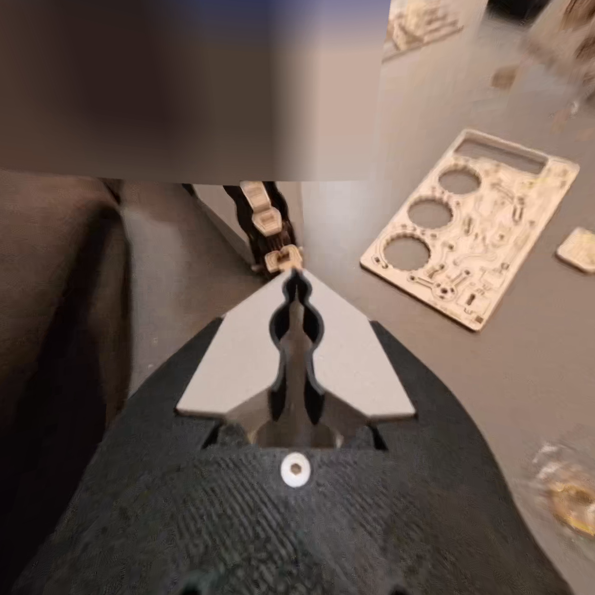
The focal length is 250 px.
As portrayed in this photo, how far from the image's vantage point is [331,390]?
0.228 ft

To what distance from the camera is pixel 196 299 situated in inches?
8.29

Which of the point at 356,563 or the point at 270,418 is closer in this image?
the point at 356,563

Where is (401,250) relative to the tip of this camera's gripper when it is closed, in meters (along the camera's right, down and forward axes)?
(0.084, -0.023, 0.048)

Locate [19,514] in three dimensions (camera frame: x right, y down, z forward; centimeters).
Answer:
(-14.8, 11.6, 13.3)

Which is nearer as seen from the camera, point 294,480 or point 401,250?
point 294,480

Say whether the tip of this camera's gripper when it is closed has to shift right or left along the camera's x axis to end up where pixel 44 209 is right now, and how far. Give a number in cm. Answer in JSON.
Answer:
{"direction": "left", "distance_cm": 17.3}

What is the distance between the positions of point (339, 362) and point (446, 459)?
0.034 metres

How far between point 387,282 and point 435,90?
0.828 ft

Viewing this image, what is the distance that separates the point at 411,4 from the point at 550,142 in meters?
0.340

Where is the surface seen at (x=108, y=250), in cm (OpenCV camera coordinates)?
(-15.3, -3.8, 20.3)

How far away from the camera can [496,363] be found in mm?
157

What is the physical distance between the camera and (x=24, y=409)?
0.134 meters

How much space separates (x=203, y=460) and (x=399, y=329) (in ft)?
0.507

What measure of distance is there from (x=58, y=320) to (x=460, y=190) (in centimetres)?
31.6

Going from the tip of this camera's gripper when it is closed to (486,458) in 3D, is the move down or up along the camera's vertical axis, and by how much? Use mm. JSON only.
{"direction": "down", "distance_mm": 50}

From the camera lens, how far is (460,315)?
17.1 cm

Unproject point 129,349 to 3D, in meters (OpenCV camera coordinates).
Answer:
(-0.129, 0.040, 0.192)

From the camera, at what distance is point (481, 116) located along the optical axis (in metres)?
0.252

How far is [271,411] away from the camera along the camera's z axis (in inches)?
2.85

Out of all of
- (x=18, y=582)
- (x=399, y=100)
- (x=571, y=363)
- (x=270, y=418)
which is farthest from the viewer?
(x=399, y=100)

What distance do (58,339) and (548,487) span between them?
11.28 inches

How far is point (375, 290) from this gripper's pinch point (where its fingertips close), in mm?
71

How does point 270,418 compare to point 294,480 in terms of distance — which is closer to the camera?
point 294,480

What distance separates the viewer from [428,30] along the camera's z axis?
0.332 meters

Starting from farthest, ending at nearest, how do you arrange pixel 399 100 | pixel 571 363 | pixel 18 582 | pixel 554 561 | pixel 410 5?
pixel 410 5 → pixel 399 100 → pixel 571 363 → pixel 554 561 → pixel 18 582

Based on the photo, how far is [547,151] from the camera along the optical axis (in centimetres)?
22.1
